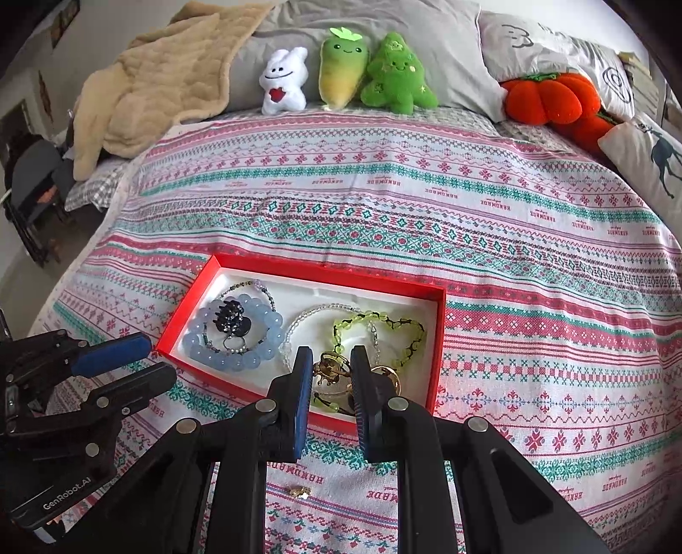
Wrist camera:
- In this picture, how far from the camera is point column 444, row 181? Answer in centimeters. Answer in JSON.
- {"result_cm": 29.8}
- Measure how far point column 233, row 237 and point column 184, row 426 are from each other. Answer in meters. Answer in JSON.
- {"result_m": 0.230}
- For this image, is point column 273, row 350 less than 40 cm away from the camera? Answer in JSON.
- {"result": true}
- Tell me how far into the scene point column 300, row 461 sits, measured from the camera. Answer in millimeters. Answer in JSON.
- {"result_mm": 136}
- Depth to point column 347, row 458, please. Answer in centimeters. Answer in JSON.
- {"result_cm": 13.4}
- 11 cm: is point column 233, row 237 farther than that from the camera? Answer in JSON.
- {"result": true}
